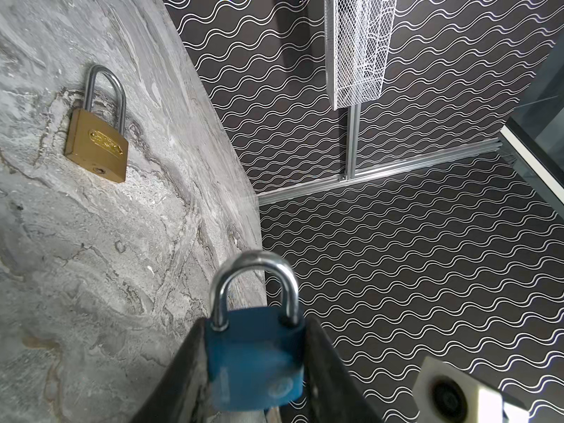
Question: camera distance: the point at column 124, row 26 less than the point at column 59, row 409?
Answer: No.

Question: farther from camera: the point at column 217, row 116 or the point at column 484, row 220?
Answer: The point at column 484, row 220 is deeper.

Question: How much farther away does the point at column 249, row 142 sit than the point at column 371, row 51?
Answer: 237 mm farther.

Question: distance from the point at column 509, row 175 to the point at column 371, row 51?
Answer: Around 705 mm, point to point.

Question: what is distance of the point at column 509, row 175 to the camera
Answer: 895 mm.

